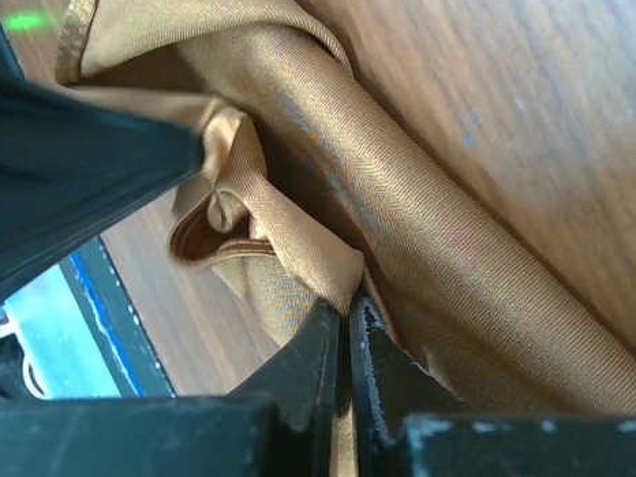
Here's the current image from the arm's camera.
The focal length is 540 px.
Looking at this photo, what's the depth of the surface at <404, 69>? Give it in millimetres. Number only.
120
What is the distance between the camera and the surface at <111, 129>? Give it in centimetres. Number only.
15.4
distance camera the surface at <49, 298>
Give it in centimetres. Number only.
50.8
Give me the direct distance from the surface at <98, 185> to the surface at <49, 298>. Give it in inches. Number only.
16.3
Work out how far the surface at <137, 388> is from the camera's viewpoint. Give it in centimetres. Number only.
38.9
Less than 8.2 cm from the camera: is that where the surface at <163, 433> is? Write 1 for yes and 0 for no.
1
